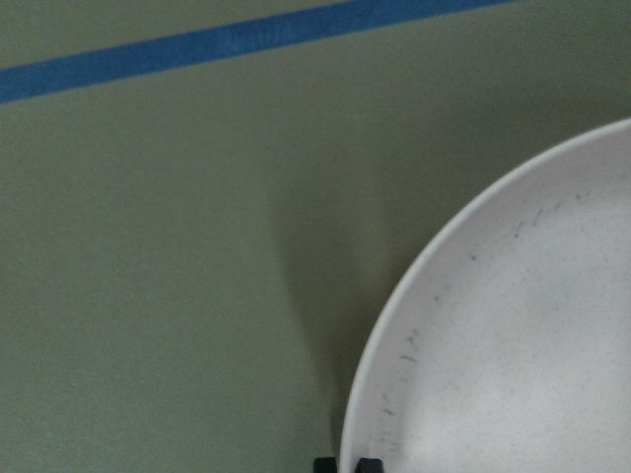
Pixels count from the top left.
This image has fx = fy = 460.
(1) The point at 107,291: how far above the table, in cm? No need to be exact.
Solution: 0 cm
